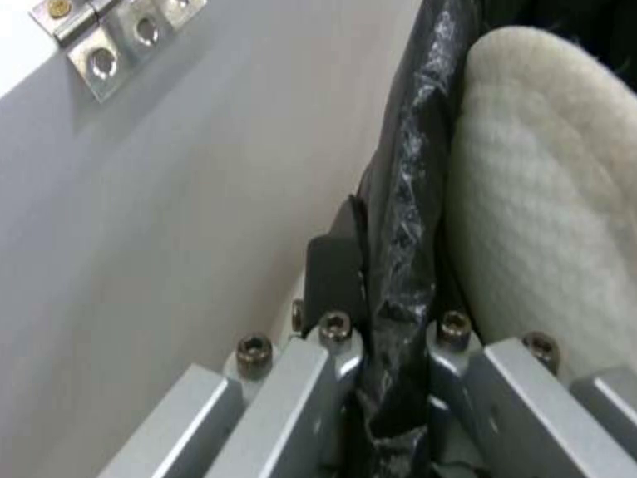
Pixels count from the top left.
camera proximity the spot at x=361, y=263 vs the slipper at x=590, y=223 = slipper at x=590, y=223
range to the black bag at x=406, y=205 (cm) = 10.4
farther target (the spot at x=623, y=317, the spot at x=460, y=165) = spot at x=460, y=165
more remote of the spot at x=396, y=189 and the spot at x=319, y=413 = spot at x=396, y=189
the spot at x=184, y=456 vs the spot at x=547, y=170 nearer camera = spot at x=184, y=456
